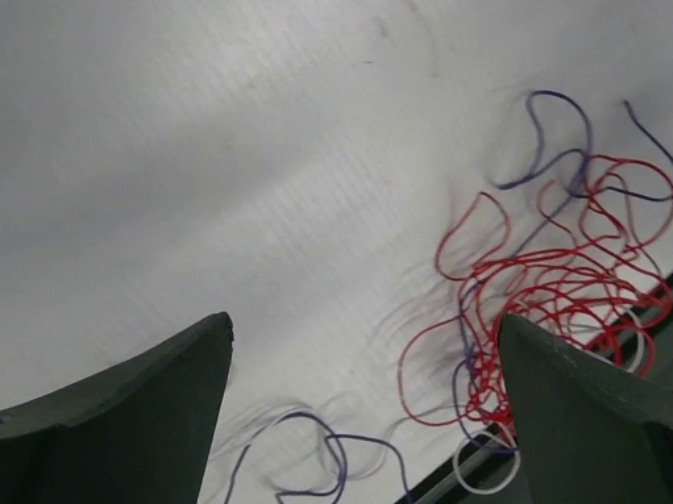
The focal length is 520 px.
sensor-to-point at (121, 3) distance (cm) = 17.4
3D distance between the point at (595, 17) and the point at (9, 201) (cm) = 26.3
estimated 3D distance, the point at (113, 321) to the point at (474, 253) (cm) = 17.0
the point at (9, 201) camera range (cm) = 18.1
est. distance the point at (207, 287) to the point at (121, 3) (cm) = 10.6
